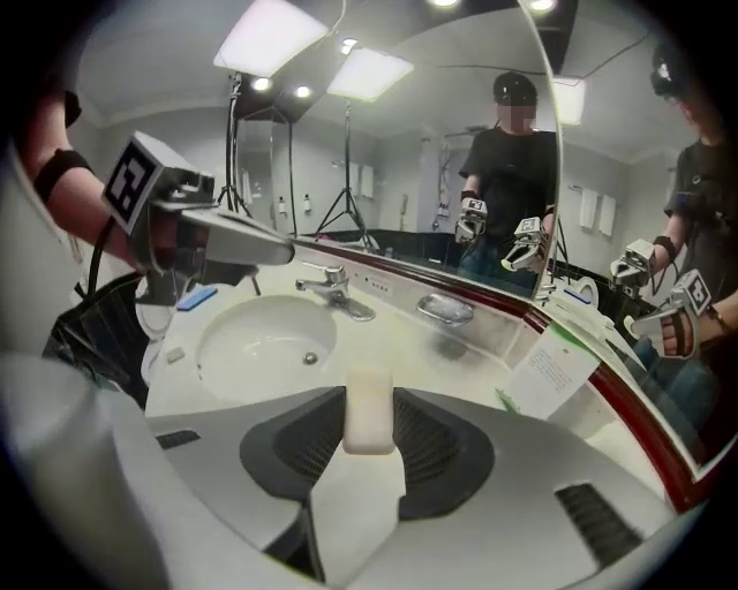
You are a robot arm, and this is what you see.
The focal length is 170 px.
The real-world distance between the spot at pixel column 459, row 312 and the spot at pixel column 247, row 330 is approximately five hundred ninety millimetres.
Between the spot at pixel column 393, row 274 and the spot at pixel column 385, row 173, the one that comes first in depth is the spot at pixel column 393, row 274.
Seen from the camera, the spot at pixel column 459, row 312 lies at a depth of three hundred nine millimetres.
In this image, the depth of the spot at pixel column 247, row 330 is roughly four hundred seventy-seven millimetres.
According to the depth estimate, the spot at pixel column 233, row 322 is four hundred fifty-four millimetres from the camera.
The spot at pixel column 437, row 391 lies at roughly two hundred fifty-one millimetres from the camera.
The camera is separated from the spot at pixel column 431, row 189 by one thousand eight hundred eighty-seven millimetres.
